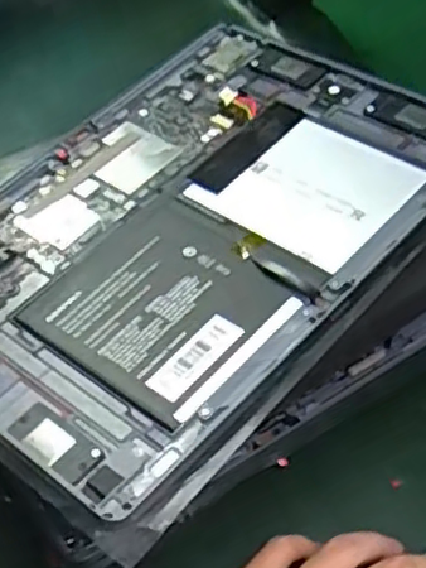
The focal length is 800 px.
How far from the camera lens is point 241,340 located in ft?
1.045

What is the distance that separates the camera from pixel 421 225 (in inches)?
13.88

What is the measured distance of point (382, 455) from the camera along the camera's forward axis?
44.1 cm

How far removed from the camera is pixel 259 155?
393 mm

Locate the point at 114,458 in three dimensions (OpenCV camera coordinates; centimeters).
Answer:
(-3.6, 6.4, 28.4)

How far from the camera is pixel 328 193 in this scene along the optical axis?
0.370m

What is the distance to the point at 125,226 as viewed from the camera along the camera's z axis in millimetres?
367

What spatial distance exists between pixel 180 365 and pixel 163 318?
0.025 m

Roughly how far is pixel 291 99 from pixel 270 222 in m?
0.089

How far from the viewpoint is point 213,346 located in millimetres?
316

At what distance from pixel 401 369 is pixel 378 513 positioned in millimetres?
78

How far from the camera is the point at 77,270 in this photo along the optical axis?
348 mm

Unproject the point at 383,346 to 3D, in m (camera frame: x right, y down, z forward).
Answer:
(0.087, 0.034, 0.423)

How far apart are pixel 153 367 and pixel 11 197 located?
126 millimetres

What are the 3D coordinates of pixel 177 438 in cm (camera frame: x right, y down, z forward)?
(-1.3, 5.7, 28.9)

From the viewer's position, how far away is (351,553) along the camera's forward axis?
36.8 cm
